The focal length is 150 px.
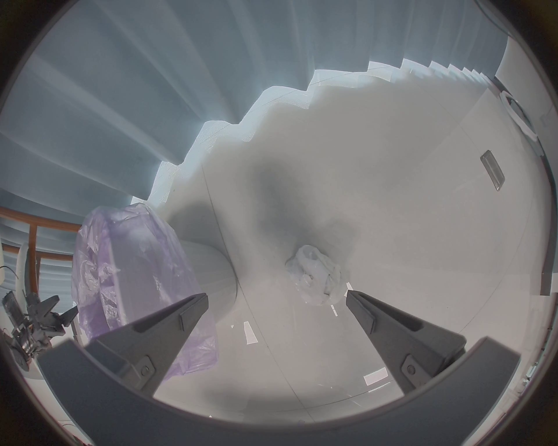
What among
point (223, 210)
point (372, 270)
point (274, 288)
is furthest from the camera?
point (223, 210)

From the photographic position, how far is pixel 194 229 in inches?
13.51

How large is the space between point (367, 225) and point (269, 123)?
32.7cm

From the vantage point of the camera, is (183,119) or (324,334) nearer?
(324,334)

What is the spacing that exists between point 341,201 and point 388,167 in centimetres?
12.7

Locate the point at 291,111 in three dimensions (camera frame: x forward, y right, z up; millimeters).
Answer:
(328, 35, 287)

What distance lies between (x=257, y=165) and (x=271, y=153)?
0.136 feet

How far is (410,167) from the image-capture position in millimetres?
237

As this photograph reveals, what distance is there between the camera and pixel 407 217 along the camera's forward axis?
9.02 inches

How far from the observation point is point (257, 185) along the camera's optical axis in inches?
12.42

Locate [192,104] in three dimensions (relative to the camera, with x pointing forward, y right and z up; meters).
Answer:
(0.298, -0.227, 0.316)

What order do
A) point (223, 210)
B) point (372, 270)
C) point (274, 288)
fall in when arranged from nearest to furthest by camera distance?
point (372, 270) < point (274, 288) < point (223, 210)

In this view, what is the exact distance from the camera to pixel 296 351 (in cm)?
24.2

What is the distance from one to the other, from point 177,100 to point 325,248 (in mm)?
483

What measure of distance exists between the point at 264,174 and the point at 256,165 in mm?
33

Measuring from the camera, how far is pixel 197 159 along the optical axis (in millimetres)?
386

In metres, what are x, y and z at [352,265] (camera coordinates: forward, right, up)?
(0.246, 0.133, -0.074)

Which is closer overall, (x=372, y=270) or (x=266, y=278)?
(x=372, y=270)

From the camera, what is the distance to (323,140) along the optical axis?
293 mm

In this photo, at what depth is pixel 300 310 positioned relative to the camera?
0.257 m

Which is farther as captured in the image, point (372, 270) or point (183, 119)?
point (183, 119)

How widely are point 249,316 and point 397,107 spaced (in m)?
0.607

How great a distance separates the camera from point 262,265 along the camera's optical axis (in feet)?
0.943
